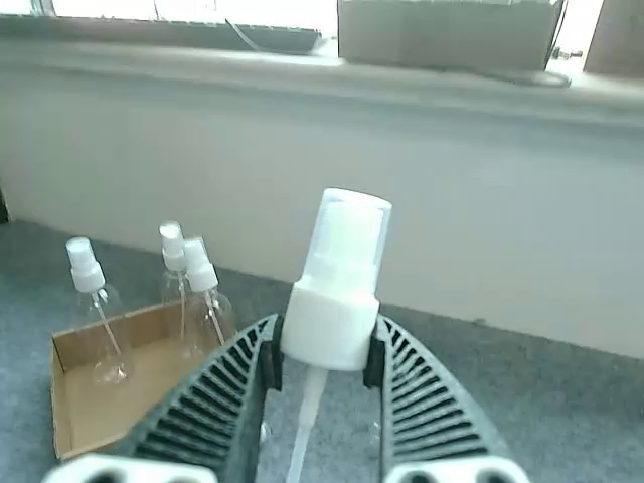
How far does the box @ column 96, row 408 lie from the point of view of this shot? Give it in centimeters. Round it. roughly 40 cm
Work out how far pixel column 179, row 244 is from the camera's viewpoint. Give it in centimeters. Round it. roughly 40 cm
Kindly provide the distance between pixel column 58, row 310 and the box @ column 96, row 408. Give it in centimeters. Round it. roughly 18 cm
Depth-wise, which is further back, pixel column 622, row 337 or pixel column 230, row 405? pixel column 622, row 337
What's the distance to pixel column 613, row 165 from the camera position? Give it in centimeters. Round it. roughly 40 cm
Next, the distance between pixel column 179, row 244 and pixel column 613, row 165. Give it in centimeters. Round it. roughly 39 cm
